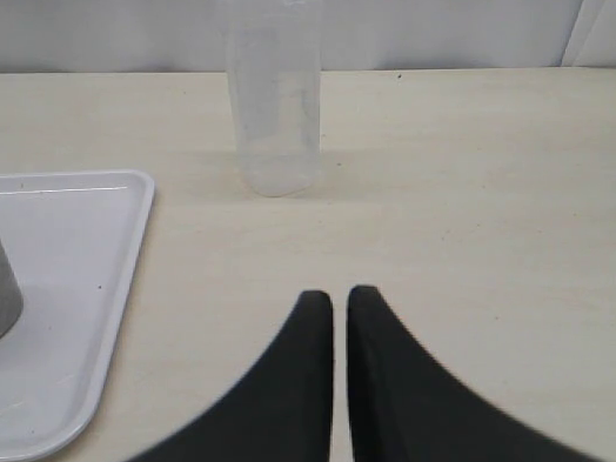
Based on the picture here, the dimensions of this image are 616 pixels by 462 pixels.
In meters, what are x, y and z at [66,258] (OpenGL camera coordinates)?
(-0.179, -0.020, -0.436)

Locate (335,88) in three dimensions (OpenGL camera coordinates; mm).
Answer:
(33, 168, -674)

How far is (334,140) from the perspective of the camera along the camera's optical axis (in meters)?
0.58

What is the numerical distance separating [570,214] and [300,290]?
237mm

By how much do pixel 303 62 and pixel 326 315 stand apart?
0.34m

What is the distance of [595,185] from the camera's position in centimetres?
50.8

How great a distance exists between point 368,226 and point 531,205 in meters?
0.14

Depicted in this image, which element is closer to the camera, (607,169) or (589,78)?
(607,169)

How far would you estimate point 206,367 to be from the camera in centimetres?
35.7

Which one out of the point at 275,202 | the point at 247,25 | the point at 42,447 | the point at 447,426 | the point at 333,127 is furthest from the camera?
the point at 333,127

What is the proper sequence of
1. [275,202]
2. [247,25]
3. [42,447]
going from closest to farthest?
[42,447]
[247,25]
[275,202]

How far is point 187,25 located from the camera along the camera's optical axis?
2.237ft

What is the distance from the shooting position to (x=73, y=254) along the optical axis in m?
0.44

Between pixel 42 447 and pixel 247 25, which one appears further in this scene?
pixel 247 25

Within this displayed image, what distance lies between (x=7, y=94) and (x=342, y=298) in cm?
49.1

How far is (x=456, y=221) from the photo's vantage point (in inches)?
18.43

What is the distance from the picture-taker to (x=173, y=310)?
15.48 inches

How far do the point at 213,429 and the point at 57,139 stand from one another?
0.57 m

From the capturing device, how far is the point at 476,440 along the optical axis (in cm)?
6.7

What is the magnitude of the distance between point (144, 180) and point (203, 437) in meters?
0.46

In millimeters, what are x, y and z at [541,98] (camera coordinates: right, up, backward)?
(264, 150, -648)

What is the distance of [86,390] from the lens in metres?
0.34

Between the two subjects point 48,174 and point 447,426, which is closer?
point 447,426
